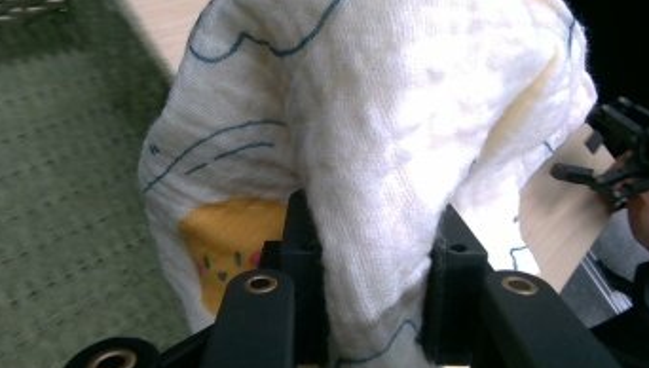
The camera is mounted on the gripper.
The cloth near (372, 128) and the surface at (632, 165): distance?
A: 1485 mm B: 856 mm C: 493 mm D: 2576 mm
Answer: C
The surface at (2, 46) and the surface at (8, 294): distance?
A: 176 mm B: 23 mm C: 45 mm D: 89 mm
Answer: A
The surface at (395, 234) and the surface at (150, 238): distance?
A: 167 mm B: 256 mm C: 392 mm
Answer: B
